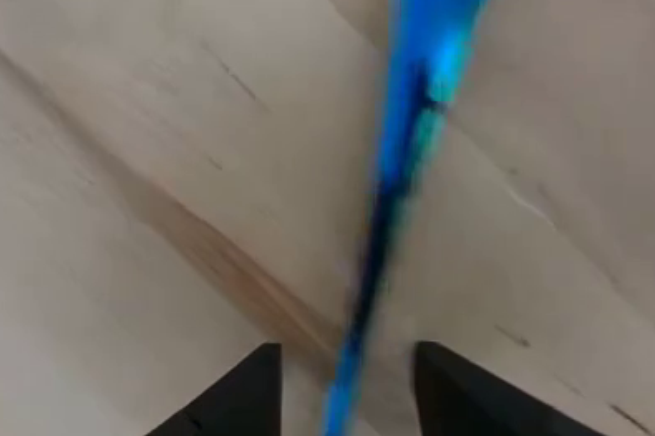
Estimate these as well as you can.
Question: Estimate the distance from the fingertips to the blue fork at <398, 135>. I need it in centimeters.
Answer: 4.5 centimeters

